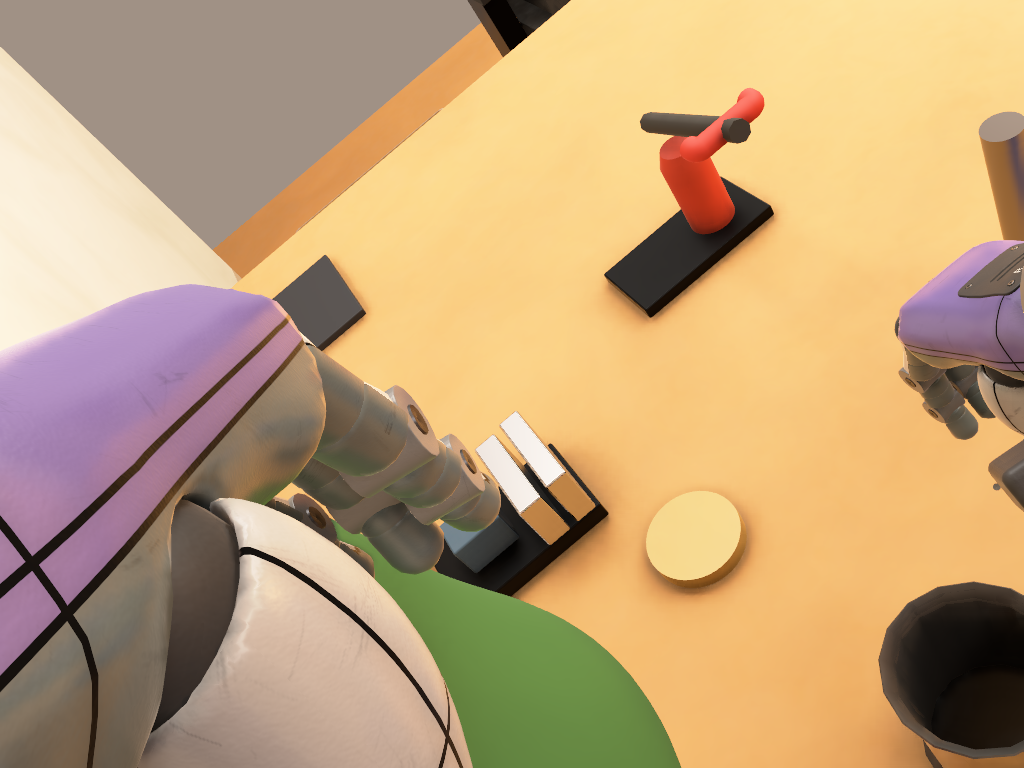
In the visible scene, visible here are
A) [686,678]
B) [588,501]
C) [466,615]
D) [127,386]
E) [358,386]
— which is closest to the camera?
[127,386]

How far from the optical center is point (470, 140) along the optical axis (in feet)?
4.101

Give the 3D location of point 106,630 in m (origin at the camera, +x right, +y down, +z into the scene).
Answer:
(-0.029, 0.018, 0.069)

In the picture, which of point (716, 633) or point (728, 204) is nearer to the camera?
point (716, 633)

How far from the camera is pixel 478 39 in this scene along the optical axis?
329.6 centimetres

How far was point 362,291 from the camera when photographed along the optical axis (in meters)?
1.166

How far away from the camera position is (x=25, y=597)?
0.065 metres

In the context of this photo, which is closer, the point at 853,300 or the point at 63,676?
the point at 63,676

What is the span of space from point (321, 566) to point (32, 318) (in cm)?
135.9

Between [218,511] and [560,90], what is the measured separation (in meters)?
1.181

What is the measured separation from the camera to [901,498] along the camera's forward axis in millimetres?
663

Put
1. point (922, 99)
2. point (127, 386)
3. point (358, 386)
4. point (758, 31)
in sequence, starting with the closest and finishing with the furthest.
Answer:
point (127, 386), point (358, 386), point (922, 99), point (758, 31)

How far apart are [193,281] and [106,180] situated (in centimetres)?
31.5

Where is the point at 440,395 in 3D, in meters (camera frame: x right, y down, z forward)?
(-0.072, 0.012, 0.976)

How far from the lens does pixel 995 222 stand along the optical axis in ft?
2.491

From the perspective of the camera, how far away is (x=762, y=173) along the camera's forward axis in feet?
3.051

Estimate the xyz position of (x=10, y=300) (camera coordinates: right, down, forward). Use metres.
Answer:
(-0.663, -0.110, 1.274)

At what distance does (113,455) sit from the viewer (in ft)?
0.264

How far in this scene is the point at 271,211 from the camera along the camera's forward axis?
3.317m

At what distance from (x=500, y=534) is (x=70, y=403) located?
0.705 metres

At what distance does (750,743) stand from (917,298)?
33.1 centimetres

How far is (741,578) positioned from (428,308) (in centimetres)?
51.7

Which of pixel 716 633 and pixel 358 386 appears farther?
pixel 716 633
